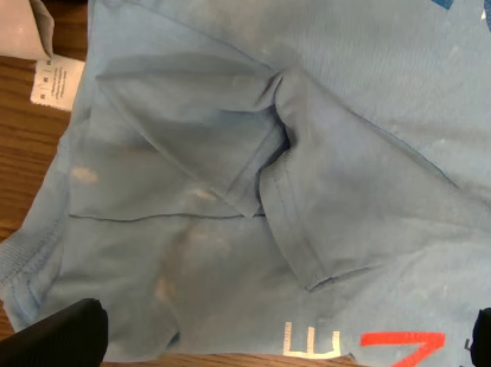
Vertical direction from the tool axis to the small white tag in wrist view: up
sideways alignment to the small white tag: 12.0 cm to the left
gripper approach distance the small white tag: 13.2 cm
